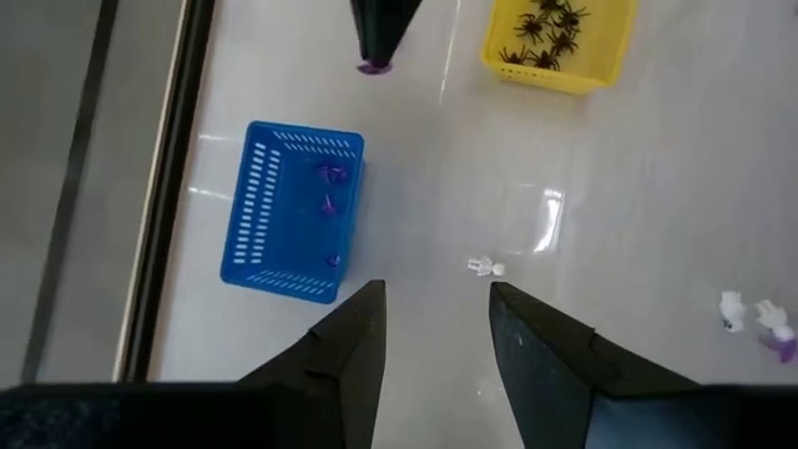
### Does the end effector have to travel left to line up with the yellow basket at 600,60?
no

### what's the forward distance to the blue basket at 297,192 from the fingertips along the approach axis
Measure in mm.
309 millimetres forward.

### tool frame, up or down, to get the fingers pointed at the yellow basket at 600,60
You'd move up.

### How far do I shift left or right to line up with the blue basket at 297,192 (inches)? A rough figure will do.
Close to 5 inches left.

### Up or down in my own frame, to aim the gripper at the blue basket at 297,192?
It's down in the gripper's frame.

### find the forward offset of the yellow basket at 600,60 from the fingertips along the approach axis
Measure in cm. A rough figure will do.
30 centimetres forward.

